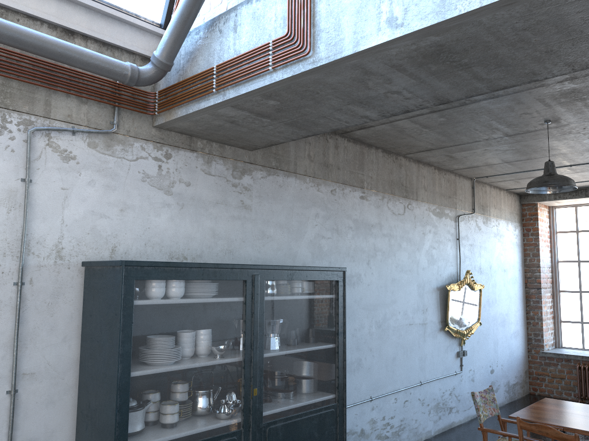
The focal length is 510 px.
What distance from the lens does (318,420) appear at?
4.58 m

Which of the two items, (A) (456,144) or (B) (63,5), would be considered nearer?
(B) (63,5)

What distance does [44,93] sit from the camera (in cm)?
360

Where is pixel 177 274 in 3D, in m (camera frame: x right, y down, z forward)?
(-0.83, 0.38, 3.61)

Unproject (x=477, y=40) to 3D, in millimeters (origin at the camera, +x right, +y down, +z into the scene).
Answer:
(947, -932, 2637)

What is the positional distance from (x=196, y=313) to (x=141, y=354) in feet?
1.63

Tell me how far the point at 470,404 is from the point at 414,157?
4039mm

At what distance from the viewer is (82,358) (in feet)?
11.7

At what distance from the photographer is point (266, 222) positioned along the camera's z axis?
5082 mm

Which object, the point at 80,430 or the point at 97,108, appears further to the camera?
the point at 97,108

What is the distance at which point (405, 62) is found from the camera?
291cm

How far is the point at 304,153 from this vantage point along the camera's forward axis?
5575 millimetres

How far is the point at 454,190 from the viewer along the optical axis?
8.14 metres

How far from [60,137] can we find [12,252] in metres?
0.88

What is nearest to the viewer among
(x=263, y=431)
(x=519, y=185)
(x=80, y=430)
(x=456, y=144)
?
(x=80, y=430)

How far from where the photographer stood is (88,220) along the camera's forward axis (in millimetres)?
3770

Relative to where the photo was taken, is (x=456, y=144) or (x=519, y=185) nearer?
(x=456, y=144)

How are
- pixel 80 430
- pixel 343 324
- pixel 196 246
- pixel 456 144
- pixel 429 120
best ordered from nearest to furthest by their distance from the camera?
pixel 80 430
pixel 196 246
pixel 343 324
pixel 429 120
pixel 456 144

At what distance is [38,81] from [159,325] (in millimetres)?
1908

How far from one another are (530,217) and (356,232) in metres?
5.60

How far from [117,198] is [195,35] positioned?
1.39 meters

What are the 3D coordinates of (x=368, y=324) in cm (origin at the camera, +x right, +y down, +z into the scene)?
(90, 126, 621)

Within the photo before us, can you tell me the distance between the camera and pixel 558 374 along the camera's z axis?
9528 mm
